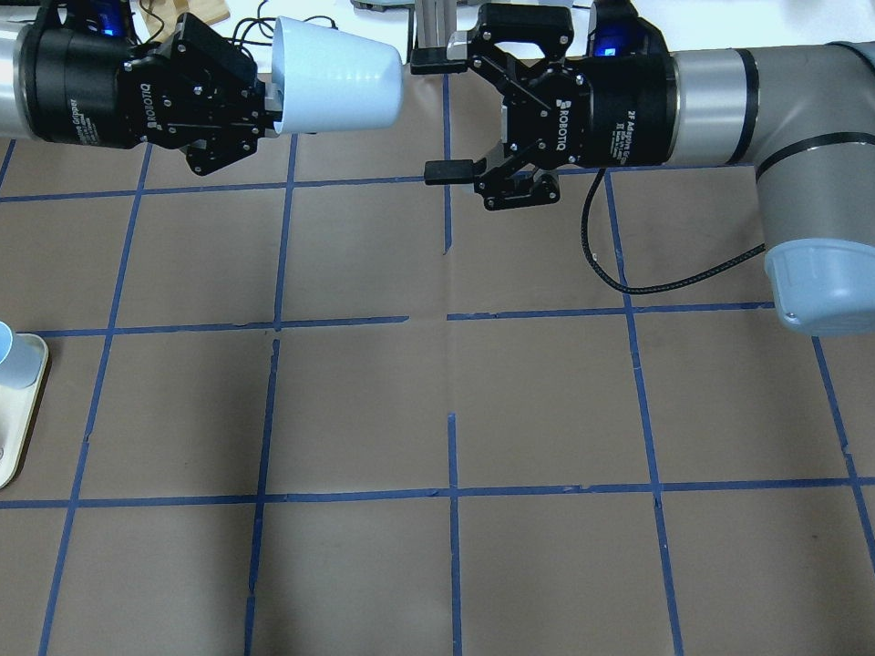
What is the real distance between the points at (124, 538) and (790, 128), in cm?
81.2
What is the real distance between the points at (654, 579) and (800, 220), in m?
0.498
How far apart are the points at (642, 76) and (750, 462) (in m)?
0.554
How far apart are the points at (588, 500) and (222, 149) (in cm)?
56.8
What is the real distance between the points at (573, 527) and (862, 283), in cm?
48.9
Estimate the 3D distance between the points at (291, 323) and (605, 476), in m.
0.467
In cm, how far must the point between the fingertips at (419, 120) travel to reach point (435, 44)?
5.8
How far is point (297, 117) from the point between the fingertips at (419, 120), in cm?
8.8
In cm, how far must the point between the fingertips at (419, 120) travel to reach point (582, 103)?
11.6
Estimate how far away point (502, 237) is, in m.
0.935
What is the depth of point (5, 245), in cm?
98.1
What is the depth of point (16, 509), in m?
0.804
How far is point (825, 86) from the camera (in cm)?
39.6
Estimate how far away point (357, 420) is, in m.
0.832
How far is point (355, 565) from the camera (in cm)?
75.5
